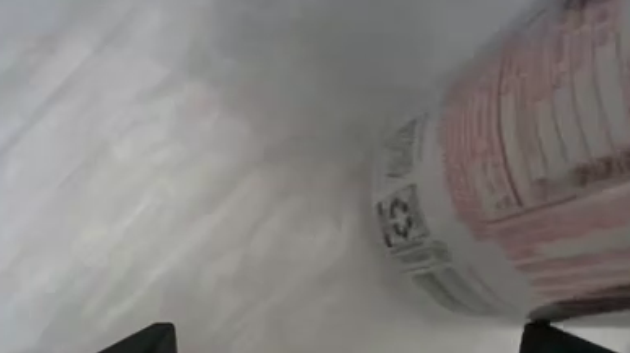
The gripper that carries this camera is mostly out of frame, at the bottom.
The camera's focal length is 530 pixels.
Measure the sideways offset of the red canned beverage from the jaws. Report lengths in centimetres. Right 3.3 cm
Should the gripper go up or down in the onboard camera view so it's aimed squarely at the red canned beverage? Up
